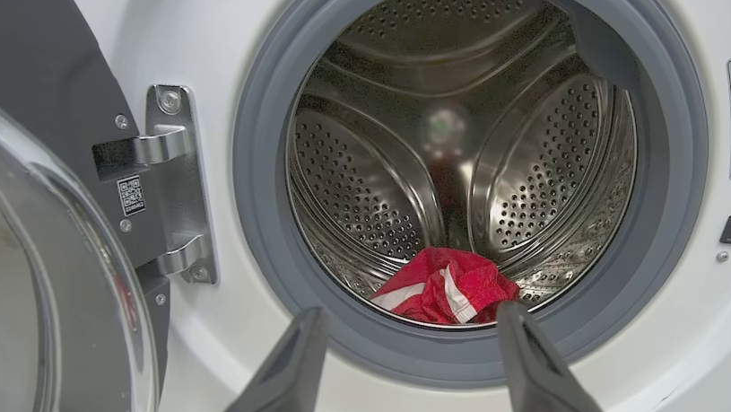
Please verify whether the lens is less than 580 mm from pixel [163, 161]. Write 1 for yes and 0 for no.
1

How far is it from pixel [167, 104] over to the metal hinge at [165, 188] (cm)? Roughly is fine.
5 cm

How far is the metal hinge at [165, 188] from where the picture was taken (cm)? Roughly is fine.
28 cm

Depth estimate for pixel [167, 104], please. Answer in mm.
281 mm

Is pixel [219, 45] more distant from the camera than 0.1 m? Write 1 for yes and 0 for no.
1

